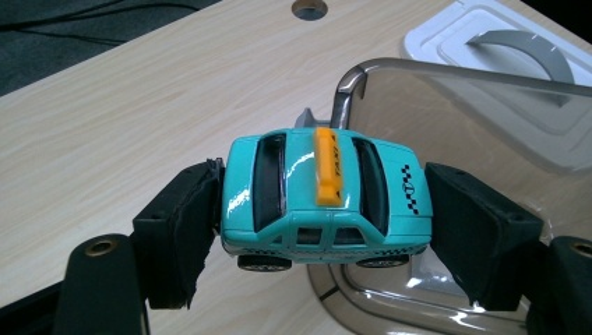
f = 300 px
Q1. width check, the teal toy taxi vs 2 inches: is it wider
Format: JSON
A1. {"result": false}

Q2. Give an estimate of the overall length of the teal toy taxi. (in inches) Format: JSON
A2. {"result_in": 2.3}

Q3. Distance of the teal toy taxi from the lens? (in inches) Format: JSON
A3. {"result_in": 2.9}

